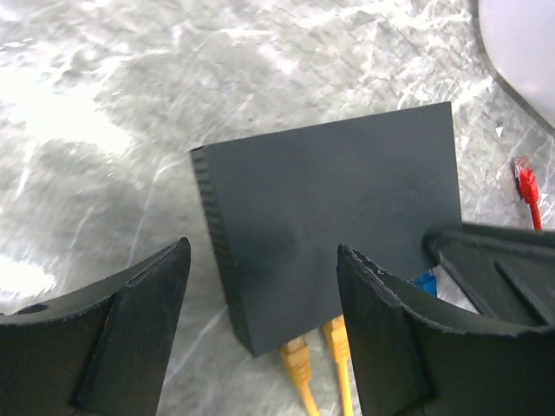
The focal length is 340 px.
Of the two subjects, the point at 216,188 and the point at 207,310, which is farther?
the point at 207,310

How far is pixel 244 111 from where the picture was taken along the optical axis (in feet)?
0.563

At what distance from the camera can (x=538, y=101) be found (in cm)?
27.1

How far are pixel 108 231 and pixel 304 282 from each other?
9.2 cm

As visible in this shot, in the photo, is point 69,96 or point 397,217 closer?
point 69,96

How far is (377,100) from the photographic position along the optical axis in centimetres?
21.3

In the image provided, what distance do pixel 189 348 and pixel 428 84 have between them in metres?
0.225

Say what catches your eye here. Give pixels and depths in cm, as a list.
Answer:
- loose red plug (528,185): 29.5 cm

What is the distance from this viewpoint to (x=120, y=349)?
85 millimetres

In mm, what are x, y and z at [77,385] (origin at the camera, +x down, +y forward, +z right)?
(35, 68, -40)

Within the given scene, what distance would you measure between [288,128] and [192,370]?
0.134 metres

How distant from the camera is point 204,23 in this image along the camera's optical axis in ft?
0.522

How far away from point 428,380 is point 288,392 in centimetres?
15.6

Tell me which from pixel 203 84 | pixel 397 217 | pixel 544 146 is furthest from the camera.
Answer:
pixel 544 146

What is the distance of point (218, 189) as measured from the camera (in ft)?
0.465

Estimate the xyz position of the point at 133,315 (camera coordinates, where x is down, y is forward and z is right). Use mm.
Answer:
(29, 92, -39)

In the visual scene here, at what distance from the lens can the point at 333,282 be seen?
173 millimetres

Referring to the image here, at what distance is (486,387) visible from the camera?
1.95 inches
